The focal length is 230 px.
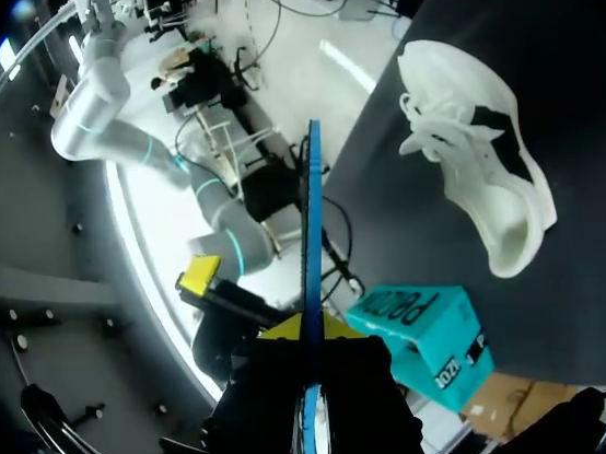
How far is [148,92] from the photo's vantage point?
3.271 metres

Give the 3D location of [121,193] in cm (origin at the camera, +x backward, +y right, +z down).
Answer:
(-285.0, -292.0, -54.6)

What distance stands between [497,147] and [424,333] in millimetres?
327

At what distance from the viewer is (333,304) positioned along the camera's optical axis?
3022 mm

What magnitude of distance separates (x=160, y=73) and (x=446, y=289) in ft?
13.642

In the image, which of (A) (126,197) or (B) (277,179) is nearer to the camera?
(B) (277,179)

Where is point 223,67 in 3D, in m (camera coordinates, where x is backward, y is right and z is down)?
(-2.600, -1.170, -2.287)

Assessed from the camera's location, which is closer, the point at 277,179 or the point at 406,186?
the point at 406,186

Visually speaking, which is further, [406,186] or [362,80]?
[362,80]

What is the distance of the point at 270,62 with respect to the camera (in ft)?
6.380

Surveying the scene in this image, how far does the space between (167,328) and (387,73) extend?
3.059 m

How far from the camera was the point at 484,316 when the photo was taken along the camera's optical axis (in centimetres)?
34.2

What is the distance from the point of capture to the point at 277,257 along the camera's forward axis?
3009 millimetres

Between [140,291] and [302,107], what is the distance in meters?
2.816

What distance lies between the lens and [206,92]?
8.115 ft

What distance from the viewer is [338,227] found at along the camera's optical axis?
2.574 ft

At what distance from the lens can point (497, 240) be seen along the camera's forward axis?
7.57 inches
